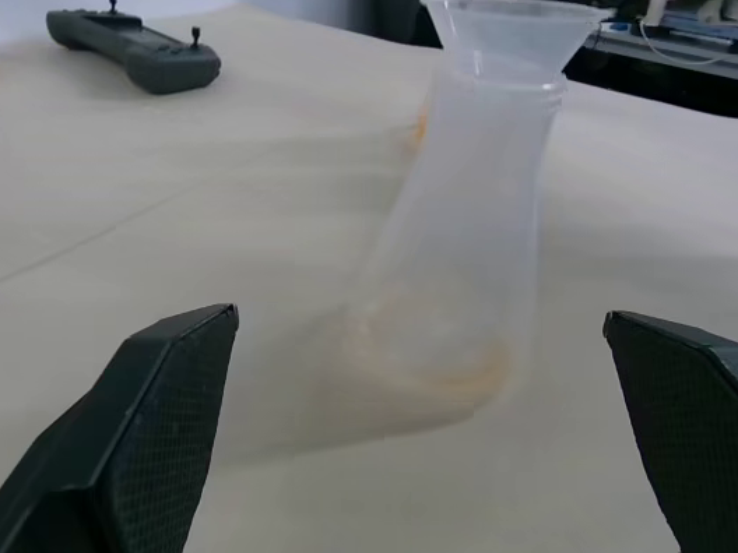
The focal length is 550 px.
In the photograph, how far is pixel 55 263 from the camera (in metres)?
0.30

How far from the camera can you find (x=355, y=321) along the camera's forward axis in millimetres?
277

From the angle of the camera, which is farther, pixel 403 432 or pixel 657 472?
pixel 403 432

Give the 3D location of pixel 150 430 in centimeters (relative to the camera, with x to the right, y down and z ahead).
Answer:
(-2.6, 1.8, 6.5)

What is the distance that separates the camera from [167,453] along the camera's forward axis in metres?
0.07

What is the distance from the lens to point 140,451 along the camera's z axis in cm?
6.3

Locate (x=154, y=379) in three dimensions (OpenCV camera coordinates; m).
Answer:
(-0.026, 0.013, 0.068)

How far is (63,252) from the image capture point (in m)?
0.31

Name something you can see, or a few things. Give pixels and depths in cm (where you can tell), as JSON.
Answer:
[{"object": "clear bottle", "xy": [461, 254]}, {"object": "funnel", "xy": [510, 27]}, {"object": "dark handheld controller", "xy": [134, 50], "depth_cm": 52.8}]

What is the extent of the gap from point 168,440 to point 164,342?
0.01m

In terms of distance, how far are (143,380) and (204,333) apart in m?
0.02

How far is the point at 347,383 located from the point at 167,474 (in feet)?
0.58

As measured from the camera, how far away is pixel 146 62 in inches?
20.44

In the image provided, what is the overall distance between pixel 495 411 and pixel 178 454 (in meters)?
0.18

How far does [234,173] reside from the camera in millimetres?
417

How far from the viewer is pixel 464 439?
0.22 m

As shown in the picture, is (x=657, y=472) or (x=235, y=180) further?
(x=235, y=180)

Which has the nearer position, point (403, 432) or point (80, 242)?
point (403, 432)
